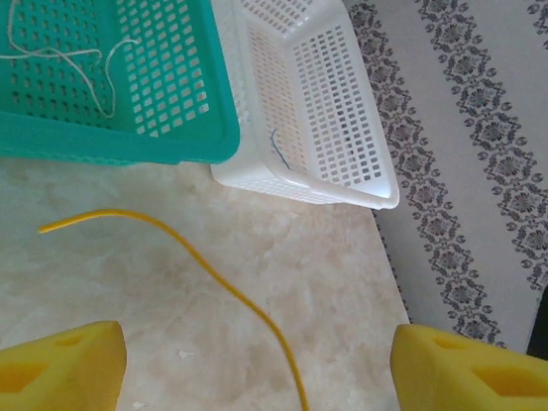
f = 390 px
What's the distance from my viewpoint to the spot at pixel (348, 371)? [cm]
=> 48.0
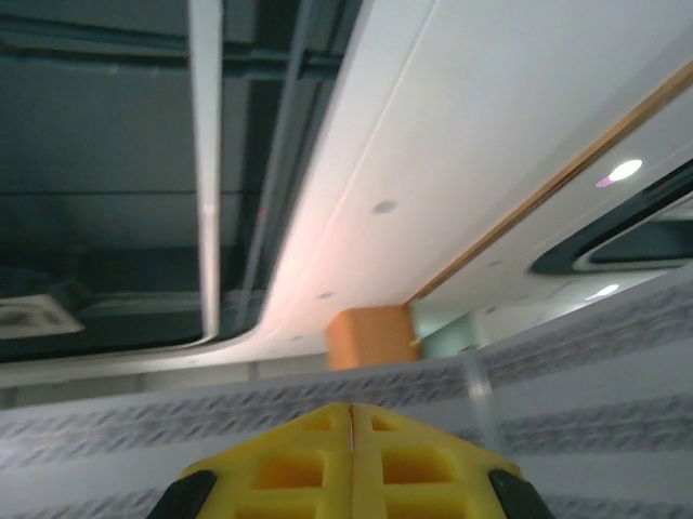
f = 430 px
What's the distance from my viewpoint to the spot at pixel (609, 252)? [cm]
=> 436.7
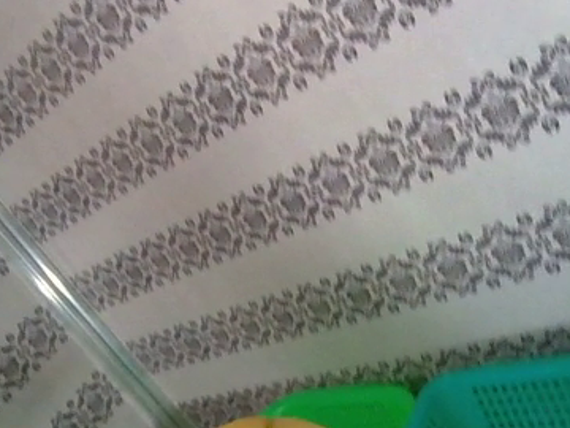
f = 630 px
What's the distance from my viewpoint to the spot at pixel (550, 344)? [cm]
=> 64.0
